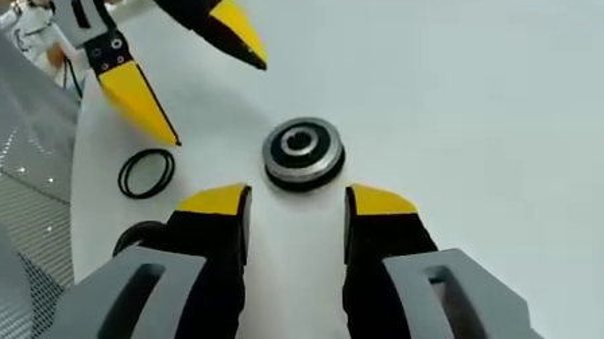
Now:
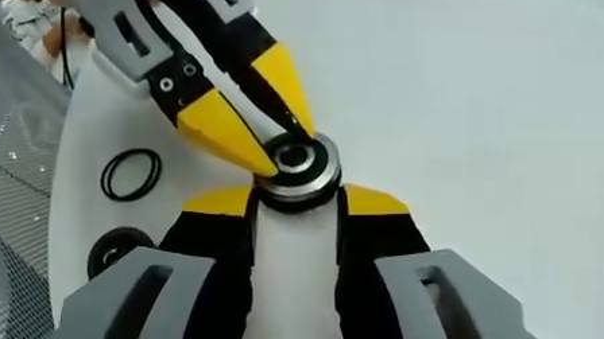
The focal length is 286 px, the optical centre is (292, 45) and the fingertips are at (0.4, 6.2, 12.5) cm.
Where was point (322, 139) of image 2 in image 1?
[324, 123]
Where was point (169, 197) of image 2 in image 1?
[183, 190]
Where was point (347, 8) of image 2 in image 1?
[339, 1]
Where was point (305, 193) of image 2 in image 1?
[310, 173]
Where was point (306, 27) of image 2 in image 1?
[301, 21]
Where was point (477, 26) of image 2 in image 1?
[468, 10]
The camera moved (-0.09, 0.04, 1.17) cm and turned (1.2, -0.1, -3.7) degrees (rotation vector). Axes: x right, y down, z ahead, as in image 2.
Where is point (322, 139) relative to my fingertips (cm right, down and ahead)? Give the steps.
Same point in image 1: (324, 123)
Lens distortion: small
Corrected for the turn = (324, 123) rotated by (-1.2, 0.1, 3.7) degrees = (319, 131)
Parallax in y = 131 − 139 = -8 px, too small to triangulate
Depth by eye ≈ 13.3 cm
Right of the camera ≈ 1.5 cm
Down from the camera ≈ 4.5 cm
Offset = (right, down, depth) − fingertips = (1.5, 4.5, 13.3) − (0.4, 6.2, 12.5) = (1.1, -1.7, 0.8) cm
Between the fingers? maybe
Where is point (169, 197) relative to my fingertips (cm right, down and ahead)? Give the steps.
Same point in image 1: (183, 190)
Lens distortion: too large to triangulate
Depth by eye ≈ 13.3 cm
Right of the camera ≈ -6.9 cm
Down from the camera ≈ 8.5 cm
Offset = (right, down, depth) − fingertips = (-6.9, 8.5, 13.3) − (0.4, 6.2, 12.5) = (-7.3, 2.3, 0.8) cm
Between the fingers? no
